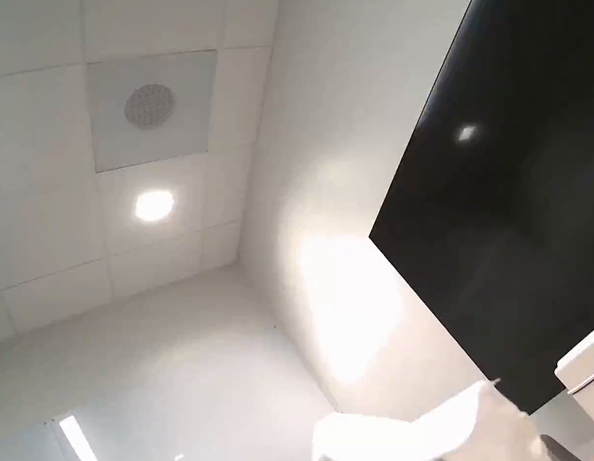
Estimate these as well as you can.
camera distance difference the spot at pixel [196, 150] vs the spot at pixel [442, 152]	1.24 metres
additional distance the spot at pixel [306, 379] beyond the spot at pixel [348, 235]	0.70 metres
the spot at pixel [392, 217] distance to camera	1.80 metres
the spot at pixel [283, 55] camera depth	2.46 metres
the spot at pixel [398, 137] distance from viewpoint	1.89 metres
